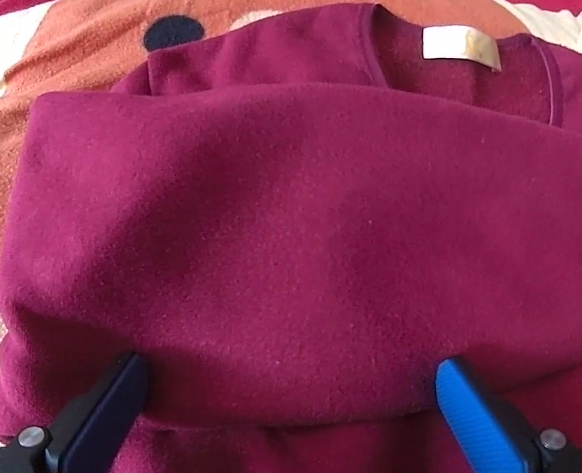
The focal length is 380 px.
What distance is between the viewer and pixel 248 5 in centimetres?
18.7

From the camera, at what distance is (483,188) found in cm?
13.1

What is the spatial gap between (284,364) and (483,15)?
232mm

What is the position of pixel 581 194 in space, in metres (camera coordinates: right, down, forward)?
(0.128, -0.020, 0.132)

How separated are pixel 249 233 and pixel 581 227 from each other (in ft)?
0.441

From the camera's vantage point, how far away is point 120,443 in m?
0.079

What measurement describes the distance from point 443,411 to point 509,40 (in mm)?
203

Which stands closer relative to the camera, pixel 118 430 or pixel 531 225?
pixel 118 430

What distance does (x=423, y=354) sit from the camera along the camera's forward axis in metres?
0.104

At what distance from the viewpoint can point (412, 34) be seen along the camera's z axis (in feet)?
0.580

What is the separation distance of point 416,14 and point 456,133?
94 mm

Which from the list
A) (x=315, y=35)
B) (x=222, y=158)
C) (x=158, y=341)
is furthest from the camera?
(x=315, y=35)

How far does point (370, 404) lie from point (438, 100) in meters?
0.123

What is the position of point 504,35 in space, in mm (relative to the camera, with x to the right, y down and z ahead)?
(127, -121, 179)

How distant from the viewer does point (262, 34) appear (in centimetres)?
16.9

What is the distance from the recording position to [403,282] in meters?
0.114

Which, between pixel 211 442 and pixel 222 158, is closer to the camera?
pixel 211 442

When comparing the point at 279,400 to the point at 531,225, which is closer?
the point at 279,400

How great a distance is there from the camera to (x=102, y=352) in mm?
98

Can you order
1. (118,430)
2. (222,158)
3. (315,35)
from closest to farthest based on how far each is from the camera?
(118,430) < (222,158) < (315,35)

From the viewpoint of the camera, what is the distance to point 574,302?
112 millimetres

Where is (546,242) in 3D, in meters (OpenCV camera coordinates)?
(0.098, 0.001, 0.123)
